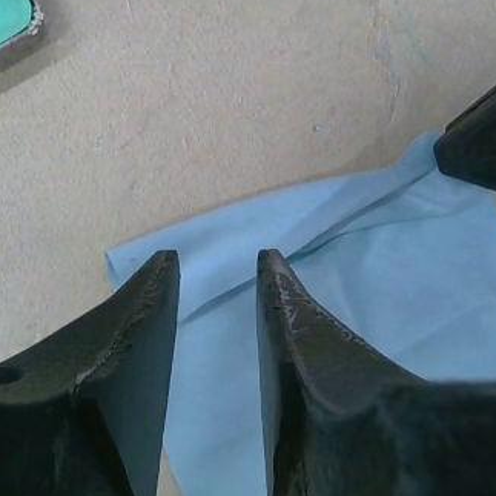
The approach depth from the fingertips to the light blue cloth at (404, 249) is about 3.3cm.
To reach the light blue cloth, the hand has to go right.
